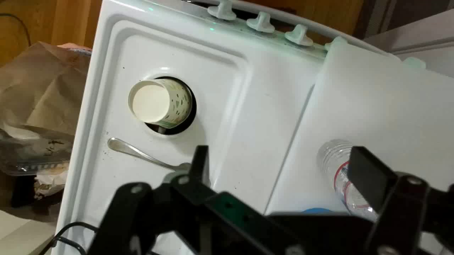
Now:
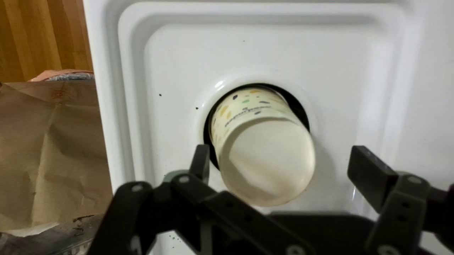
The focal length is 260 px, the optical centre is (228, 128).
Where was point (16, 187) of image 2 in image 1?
[25, 101]
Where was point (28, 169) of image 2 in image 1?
[35, 94]
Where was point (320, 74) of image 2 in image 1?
[206, 83]
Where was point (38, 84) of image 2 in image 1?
[61, 49]
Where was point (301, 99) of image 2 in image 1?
[195, 94]
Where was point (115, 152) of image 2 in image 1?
[89, 87]
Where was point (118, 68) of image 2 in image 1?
[105, 47]
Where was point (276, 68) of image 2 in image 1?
[185, 73]
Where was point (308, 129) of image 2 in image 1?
[195, 110]
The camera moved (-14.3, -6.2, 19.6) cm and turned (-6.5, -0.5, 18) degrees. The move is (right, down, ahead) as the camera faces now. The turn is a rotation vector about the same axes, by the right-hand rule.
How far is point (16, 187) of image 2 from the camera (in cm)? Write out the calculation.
Same point in image 1: (25, 101)
Lens distortion: small
Corrected for the turn = (25, 101) rotated by (6.5, 0.5, -18) degrees = (25, 136)
Parallax in y = 136 - 187 = -51 px
Pixels from centre = 136 - 128 = 8 px
Depth = (focal length * move down - pixels from centre * move ahead) / parallax = (260 * (-6.2) - 8 * 19.6) / (-51) = (-1612 - 156.8) / (-51) = -1768.8 / (-51) = 34.7 cm
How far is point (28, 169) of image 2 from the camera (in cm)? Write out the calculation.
Same point in image 1: (35, 94)
Lens distortion: small
Corrected for the turn = (35, 94) rotated by (6.5, 0.5, -18) degrees = (31, 126)
Parallax in y = 126 - 169 = -43 px
Pixels from centre = 126 - 128 = -2 px
Depth = (focal length * move down - pixels from centre * move ahead) / parallax = (260 * (-6.2) - (-2) * 19.6) / (-43) = (-1612 - (-39.2)) / (-43) = -1572.8 / (-43) = 36.6 cm
